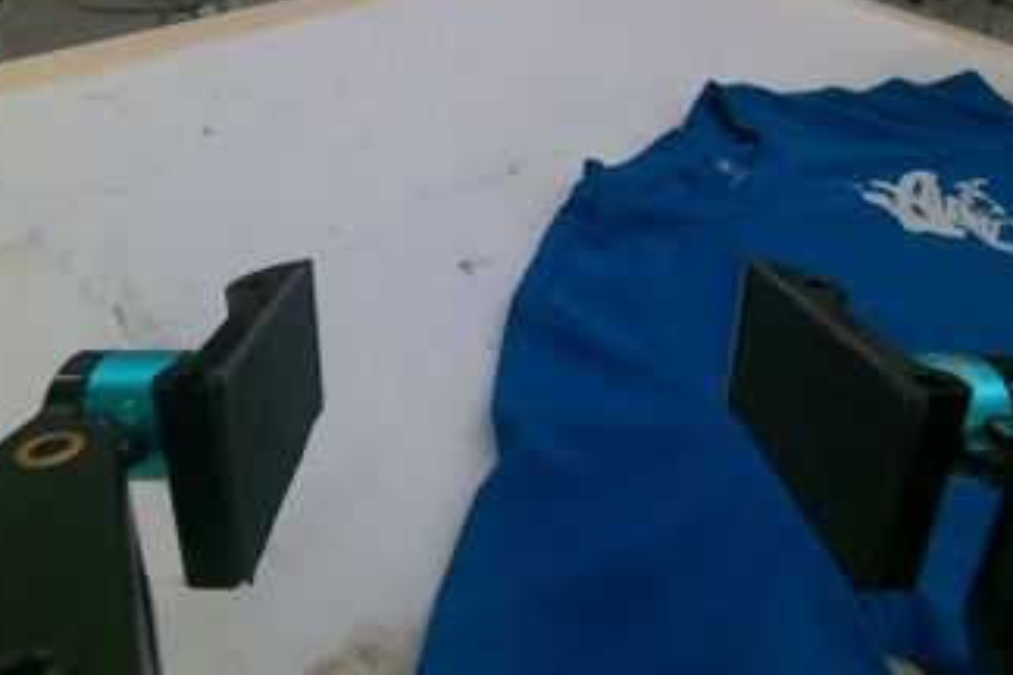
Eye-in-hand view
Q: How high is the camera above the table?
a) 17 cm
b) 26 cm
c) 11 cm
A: a
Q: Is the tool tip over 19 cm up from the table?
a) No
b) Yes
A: a
